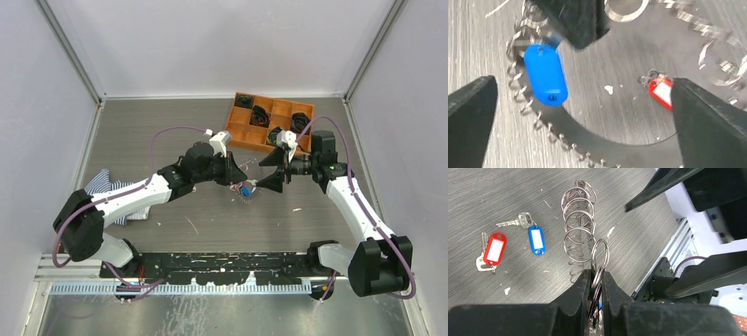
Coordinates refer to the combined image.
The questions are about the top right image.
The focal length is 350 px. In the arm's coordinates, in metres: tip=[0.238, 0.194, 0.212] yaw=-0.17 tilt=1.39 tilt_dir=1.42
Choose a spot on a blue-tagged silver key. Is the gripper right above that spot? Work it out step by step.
Blue-tagged silver key: pixel (545, 75)
Where the gripper would land: (602, 145)
Gap right in the image ≈ -0.027 m
Gap up in the image ≈ 0.026 m
Image right, in the arm's axes = (cos(yaw), sin(yaw)) = (cos(-0.17), sin(-0.17)) = (0.986, -0.169)
Image up, in the arm's axes = (-sin(yaw), cos(yaw)) = (0.169, 0.986)
Move = gap right × image right + gap up × image up = -0.027 × (0.986, -0.169) + 0.026 × (0.169, 0.986) = (-0.022, 0.030) m
Target = tip + move = (0.238, 0.194) + (-0.022, 0.030) = (0.216, 0.224) m
Length of the move = √((-0.022)² + 0.030²) = 0.037 m
Lined up (within 0.02 m)? 0.037 ≥ 0.02, so no
